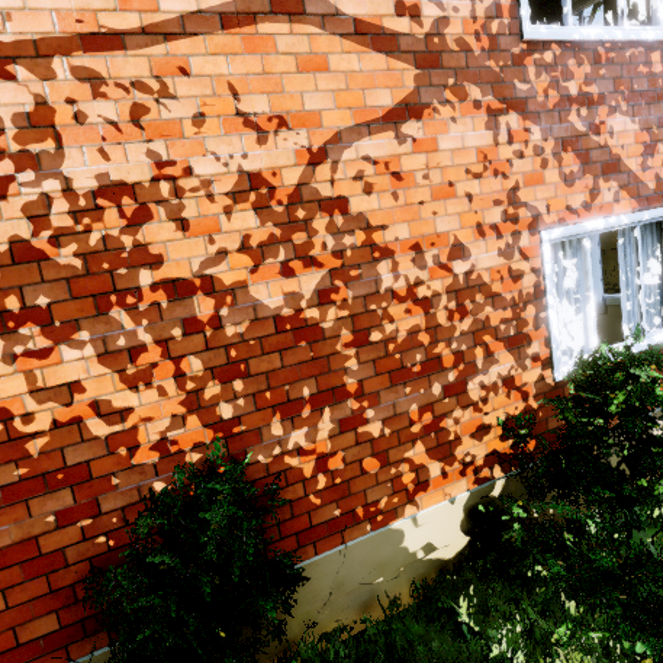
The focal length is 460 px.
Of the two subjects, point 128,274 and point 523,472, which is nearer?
point 128,274

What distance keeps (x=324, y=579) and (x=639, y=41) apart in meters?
5.68

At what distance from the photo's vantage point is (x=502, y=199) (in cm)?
415

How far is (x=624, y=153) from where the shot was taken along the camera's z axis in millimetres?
4816

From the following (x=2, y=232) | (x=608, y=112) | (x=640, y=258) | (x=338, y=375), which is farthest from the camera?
(x=640, y=258)

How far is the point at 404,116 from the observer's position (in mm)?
3622

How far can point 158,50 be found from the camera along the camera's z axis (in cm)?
275

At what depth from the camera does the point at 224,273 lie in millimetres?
3061

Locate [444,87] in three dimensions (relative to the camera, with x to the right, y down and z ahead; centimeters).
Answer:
(87, -193, 378)

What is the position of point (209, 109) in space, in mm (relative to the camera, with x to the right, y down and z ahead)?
(-804, -1444, 2926)

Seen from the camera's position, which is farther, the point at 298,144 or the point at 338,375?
the point at 338,375

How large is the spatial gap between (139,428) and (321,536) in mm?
1641

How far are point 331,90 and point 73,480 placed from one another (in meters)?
3.15

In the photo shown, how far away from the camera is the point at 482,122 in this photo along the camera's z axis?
3.98m

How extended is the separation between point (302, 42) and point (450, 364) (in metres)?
2.71

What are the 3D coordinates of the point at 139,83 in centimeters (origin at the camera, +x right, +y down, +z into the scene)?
(-119, -153, 271)

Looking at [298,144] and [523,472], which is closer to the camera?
[298,144]

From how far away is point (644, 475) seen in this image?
3.95 metres

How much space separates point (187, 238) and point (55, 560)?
2175 millimetres

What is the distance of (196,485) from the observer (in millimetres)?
2390

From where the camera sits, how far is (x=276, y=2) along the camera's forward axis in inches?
121

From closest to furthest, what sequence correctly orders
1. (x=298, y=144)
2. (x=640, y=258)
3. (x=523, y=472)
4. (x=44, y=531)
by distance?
(x=44, y=531) < (x=298, y=144) < (x=523, y=472) < (x=640, y=258)

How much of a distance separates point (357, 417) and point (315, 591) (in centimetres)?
137
